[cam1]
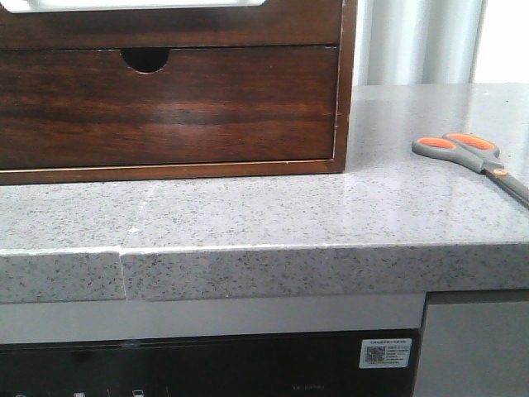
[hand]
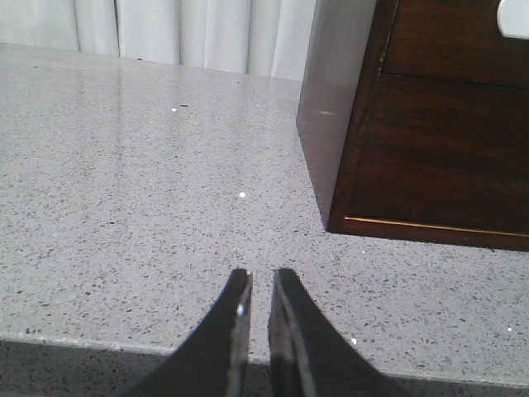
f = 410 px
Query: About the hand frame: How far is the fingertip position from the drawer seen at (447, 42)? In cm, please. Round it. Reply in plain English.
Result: Straight-line range from the fingertips to the drawer seen at (447, 42): 20 centimetres.
